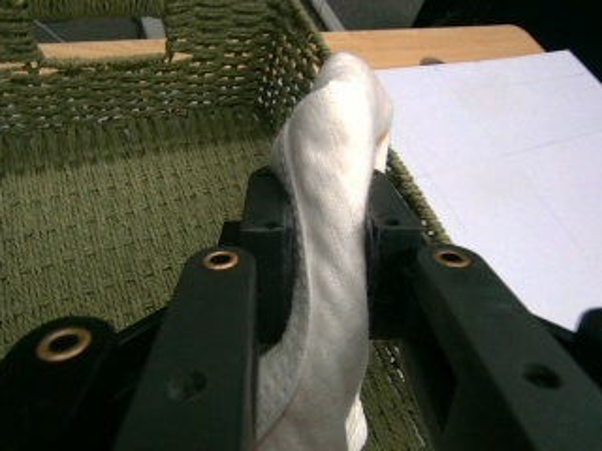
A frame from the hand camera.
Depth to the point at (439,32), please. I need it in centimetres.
Approx. 59.8 cm
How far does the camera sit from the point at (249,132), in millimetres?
Approx. 366 mm
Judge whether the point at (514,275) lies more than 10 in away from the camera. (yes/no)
Yes
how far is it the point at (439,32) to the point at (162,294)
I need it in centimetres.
Approx. 54.8 cm
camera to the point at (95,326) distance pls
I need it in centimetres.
Approx. 6.3 cm
